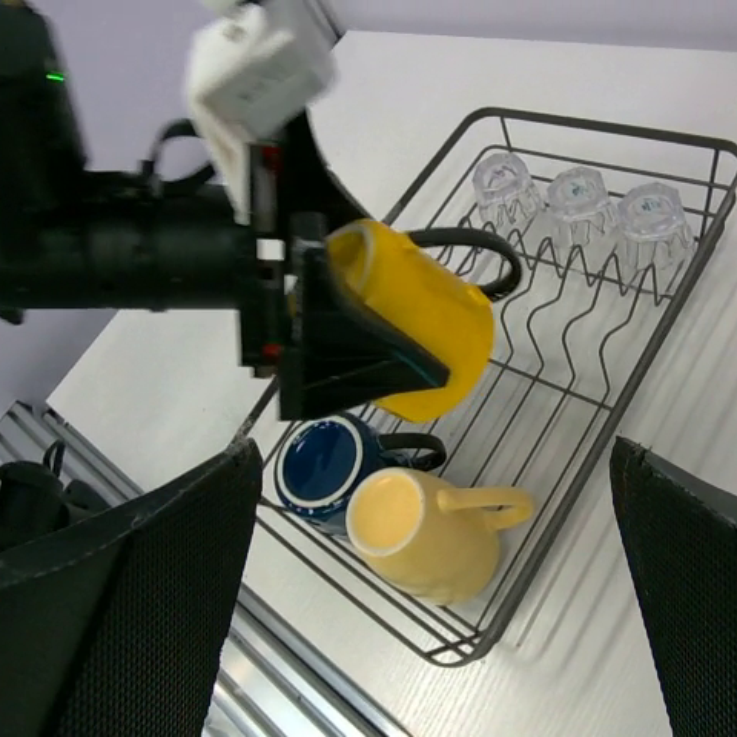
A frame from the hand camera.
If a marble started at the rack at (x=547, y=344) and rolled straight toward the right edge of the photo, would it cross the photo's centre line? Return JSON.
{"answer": "no"}

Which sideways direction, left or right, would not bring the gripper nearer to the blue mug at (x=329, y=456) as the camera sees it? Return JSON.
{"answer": "right"}

